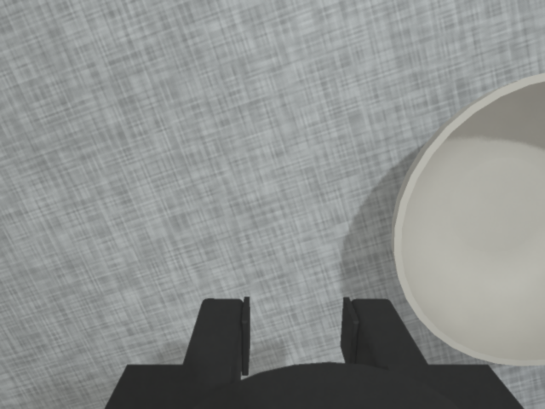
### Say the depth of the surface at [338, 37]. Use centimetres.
18cm.

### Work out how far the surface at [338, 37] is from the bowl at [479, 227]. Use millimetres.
119mm.

